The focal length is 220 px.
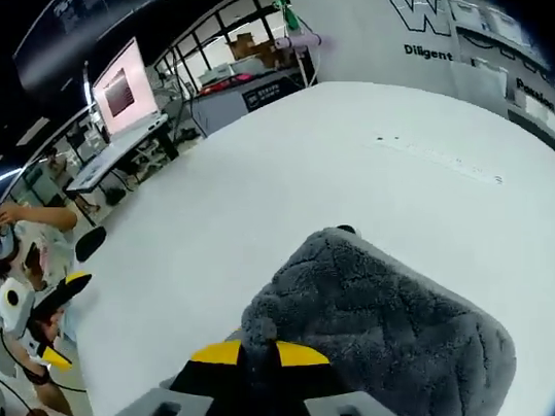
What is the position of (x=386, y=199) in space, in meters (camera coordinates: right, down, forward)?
(0.118, -0.012, 0.215)

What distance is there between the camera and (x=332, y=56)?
1.87 m

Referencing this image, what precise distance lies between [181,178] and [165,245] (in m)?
0.17

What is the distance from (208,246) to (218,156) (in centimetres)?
23.8

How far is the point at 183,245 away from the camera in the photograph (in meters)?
0.24

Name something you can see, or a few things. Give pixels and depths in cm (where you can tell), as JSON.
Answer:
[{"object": "screen", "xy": [124, 91], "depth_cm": 39.9}, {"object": "towel", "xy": [391, 333]}]

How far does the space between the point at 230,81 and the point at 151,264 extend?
7.005 ft

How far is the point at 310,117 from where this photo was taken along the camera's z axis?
44.6cm

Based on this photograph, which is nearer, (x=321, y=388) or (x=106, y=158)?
(x=321, y=388)

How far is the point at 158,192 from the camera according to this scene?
0.38 meters

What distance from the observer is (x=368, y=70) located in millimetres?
1766

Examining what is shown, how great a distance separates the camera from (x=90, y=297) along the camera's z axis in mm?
215

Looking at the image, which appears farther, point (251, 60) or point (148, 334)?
point (251, 60)

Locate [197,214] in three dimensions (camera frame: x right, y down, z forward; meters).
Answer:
(-0.109, 0.008, 0.281)

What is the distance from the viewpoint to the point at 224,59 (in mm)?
3220

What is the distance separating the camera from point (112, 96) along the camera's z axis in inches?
16.58

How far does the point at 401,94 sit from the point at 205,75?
7.657ft

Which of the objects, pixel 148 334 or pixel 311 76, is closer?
pixel 148 334
